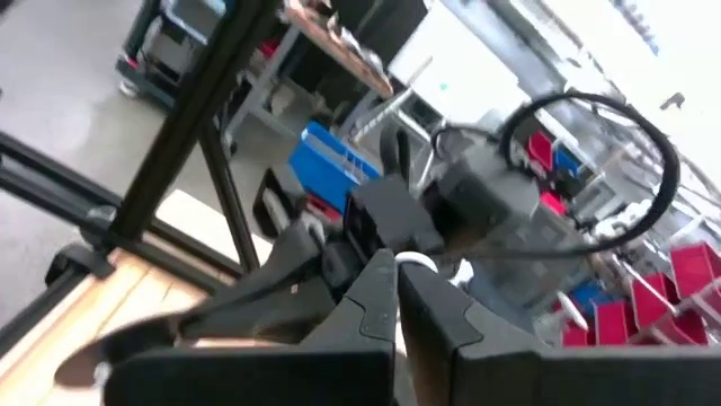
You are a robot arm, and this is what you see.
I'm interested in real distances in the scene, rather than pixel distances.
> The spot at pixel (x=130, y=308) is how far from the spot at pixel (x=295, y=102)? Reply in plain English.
Roughly 2.67 meters.
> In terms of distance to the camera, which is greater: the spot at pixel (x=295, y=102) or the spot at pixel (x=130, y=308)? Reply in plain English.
I'd go with the spot at pixel (x=295, y=102).
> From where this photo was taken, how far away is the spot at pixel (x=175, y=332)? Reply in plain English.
0.18 meters or so.
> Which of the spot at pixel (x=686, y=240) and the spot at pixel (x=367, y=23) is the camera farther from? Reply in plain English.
The spot at pixel (x=367, y=23) is more distant.
